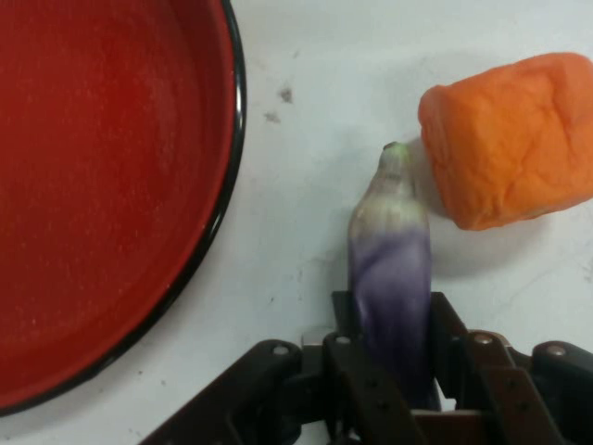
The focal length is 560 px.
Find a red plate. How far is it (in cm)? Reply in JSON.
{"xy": [101, 185], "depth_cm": 23.6}
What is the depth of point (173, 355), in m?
0.222
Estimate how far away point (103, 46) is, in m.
0.246
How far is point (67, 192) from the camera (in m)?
0.238
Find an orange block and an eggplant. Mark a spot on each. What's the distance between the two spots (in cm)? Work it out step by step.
Orange block: pixel (510, 139), depth ≈ 16.3 cm
Eggplant: pixel (394, 279), depth ≈ 16.4 cm
Gap in the image plane ≈ 5.2 cm
Depth gap = 16.4 - 16.3 = 0.1 cm
Distance = sqrt(gap in the image plane^2 + depth gap^2) = sqrt(5.2^2 + 0.1^2) = 5.2 cm
